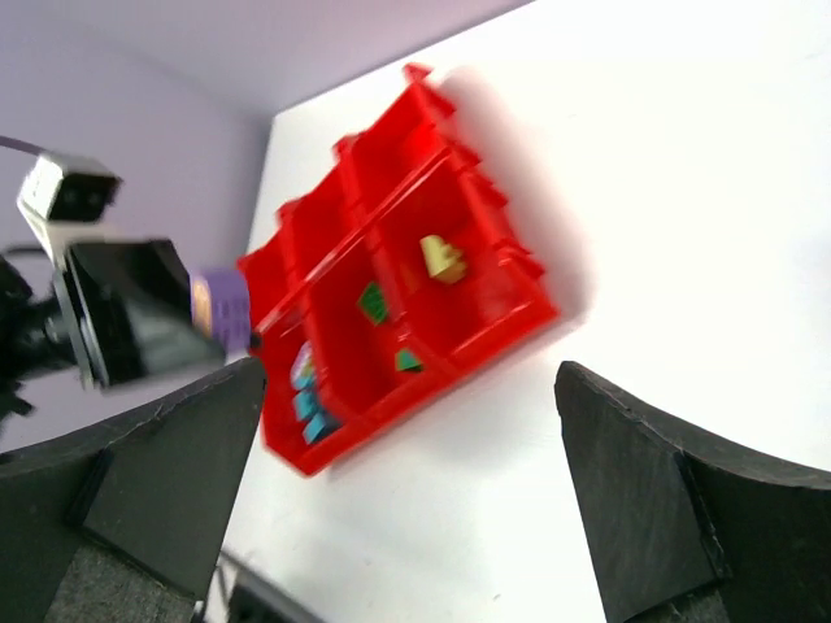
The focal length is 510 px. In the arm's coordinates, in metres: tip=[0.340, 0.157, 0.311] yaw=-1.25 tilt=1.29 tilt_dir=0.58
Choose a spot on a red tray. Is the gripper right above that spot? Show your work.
Red tray: at (403, 184)
Going straight down, the gripper lands at: (699, 430)
Offset right in the image ≈ -0.199 m
Offset up in the image ≈ 0.234 m
Image right, in the arm's axes = (cos(yaw), sin(yaw)) = (cos(-1.25), sin(-1.25)) = (0.315, -0.949)
Image up, in the arm's axes = (-sin(yaw), cos(yaw)) = (0.949, 0.315)
Move = offset right × image right + offset up × image up = -0.199 × (0.315, -0.949) + 0.234 × (0.949, 0.315) = (0.159, 0.263) m
Goal = tip + move = (0.340, 0.157) + (0.159, 0.263) = (0.499, 0.420) m
Distance to move = √(0.159² + 0.263²) = 0.307 m
Lined up (within 0.02 m)? 0.307 ≥ 0.02, so no
